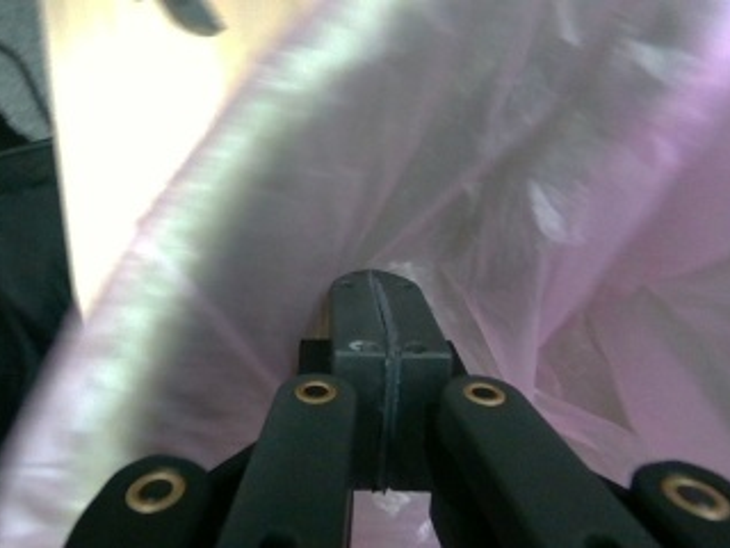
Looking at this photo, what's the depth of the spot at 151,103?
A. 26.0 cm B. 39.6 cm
A. 26.0 cm
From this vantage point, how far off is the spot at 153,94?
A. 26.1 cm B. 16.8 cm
A. 26.1 cm
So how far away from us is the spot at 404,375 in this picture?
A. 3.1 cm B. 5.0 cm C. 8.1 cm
C. 8.1 cm
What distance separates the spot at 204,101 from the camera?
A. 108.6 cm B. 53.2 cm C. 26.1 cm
C. 26.1 cm
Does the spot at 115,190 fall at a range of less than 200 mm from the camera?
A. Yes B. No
B. No
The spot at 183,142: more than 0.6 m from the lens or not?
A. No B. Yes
A. No
